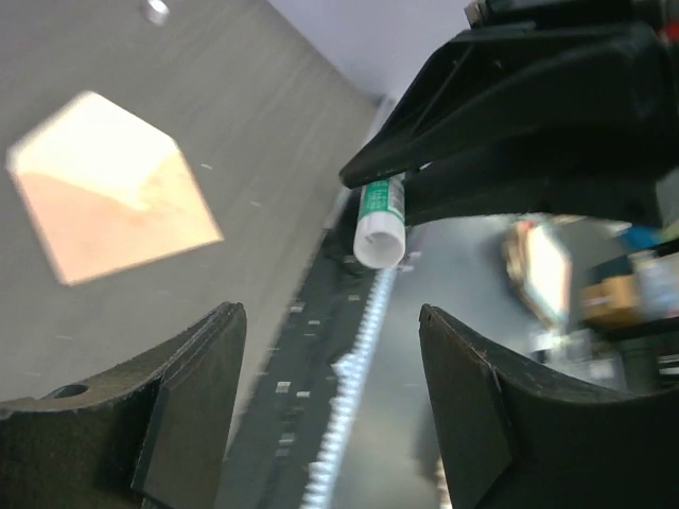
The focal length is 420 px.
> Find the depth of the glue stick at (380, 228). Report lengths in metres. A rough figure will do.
0.15 metres
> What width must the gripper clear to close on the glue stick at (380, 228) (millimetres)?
18 millimetres
